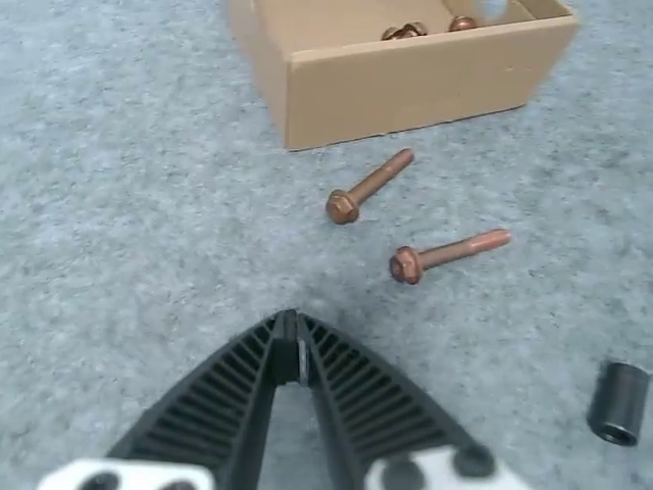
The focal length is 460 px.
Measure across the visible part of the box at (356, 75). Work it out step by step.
True size: about 19.8 cm
Opposite edges: (253, 75), (546, 75)
Size in the image = 546 - 253 = 293 px
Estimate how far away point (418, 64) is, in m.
0.271
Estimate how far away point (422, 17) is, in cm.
38.9
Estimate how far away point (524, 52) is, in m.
0.293
